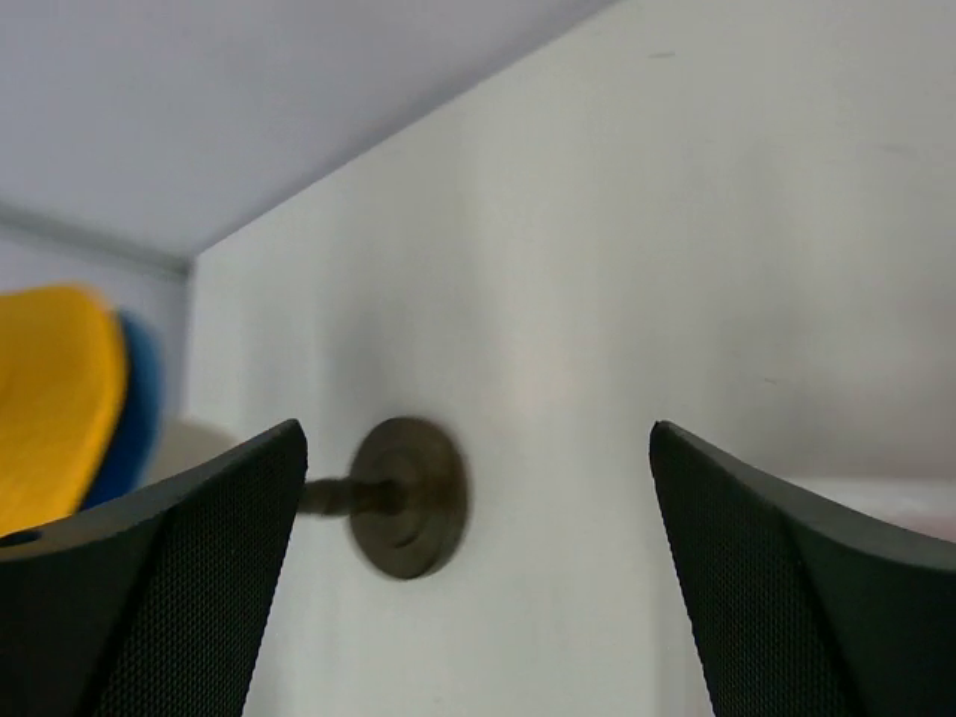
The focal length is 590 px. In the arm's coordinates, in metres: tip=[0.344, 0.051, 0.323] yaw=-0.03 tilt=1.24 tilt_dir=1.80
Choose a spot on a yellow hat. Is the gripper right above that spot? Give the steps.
Yellow hat: pixel (61, 336)
Going straight down, the gripper lands at: (766, 482)
Offset right in the picture ≈ -0.276 m
Offset up in the picture ≈ 0.076 m
Picture right, in the arm's axes = (cos(yaw), sin(yaw)) = (cos(-0.03), sin(-0.03)) = (1.000, -0.030)
Picture up, in the arm's axes = (-sin(yaw), cos(yaw)) = (0.030, 1.000)
Move = offset right * picture right + offset up * picture up = -0.276 * (1.000, -0.030) + 0.076 * (0.030, 1.000) = (-0.274, 0.084) m
New position = tip + move = (0.344, 0.051) + (-0.274, 0.084) = (0.070, 0.135) m
Length of the move = sqrt((-0.274)^2 + 0.084^2) = 0.287 m
Lined up (within 0.02 m)? 0.287 >= 0.02, so no
